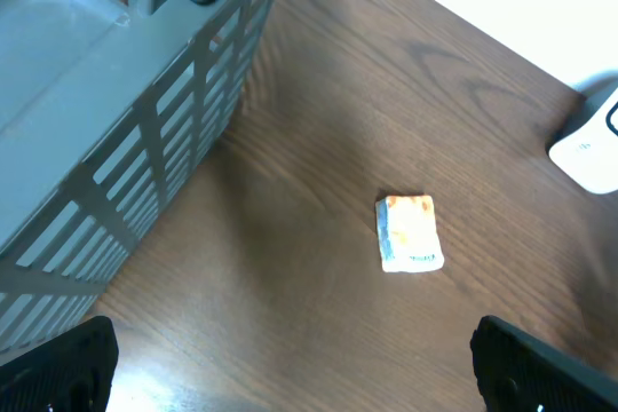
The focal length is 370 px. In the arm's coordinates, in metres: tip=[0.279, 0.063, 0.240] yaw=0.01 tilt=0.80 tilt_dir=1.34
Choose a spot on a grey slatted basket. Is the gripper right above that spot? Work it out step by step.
Grey slatted basket: pixel (17, 280)
Going straight down, the gripper lands at: (221, 331)
Error right in the image: about -0.088 m
Error up in the image: about 0.018 m
Image right, in the arm's axes = (cos(yaw), sin(yaw)) = (cos(0.01), sin(0.01)) = (1.000, 0.010)
Image up, in the arm's axes = (-sin(yaw), cos(yaw)) = (-0.010, 1.000)
Move = error right * image right + error up * image up = -0.088 * (1.000, 0.010) + 0.018 * (-0.010, 1.000) = (-0.088, 0.017) m
Target = tip + move = (0.279, 0.063) + (-0.088, 0.017) = (0.191, 0.080) m
Length of the move = sqrt((-0.088)^2 + 0.017^2) = 0.090 m
Lined up (within 0.02 m)? 0.090 >= 0.02, so no
